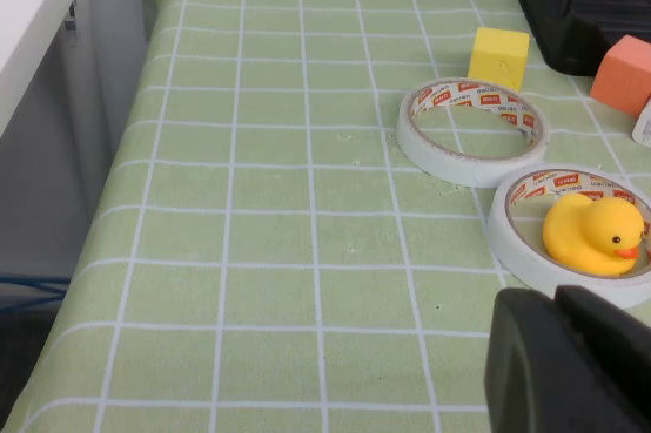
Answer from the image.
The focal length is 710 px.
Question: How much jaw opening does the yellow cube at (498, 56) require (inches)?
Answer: 1.4 in

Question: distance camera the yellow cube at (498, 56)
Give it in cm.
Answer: 47.5 cm

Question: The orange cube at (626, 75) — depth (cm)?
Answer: 48.1 cm

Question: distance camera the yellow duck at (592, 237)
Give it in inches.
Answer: 14.3 in

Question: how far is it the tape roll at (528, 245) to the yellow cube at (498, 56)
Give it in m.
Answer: 0.157 m

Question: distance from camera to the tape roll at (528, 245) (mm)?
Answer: 369 mm

